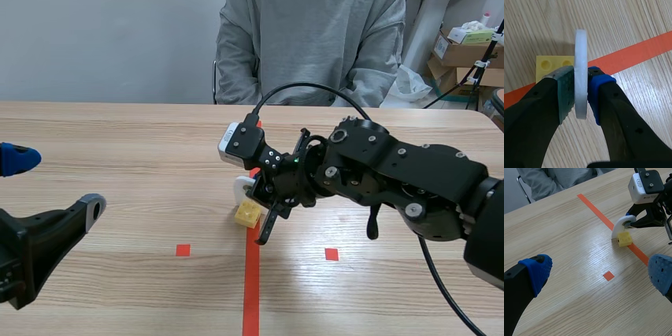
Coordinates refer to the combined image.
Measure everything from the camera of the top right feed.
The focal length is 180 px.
**Question:** What size is the white disc at (581, 70) along its longest edge? (in centimeters) Answer in JSON.
**Answer:** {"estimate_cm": 4.8}

**Question:** Depth to the white disc at (581, 70), please. (in centimeters) Answer in JSON.
**Answer:** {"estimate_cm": 9.2}

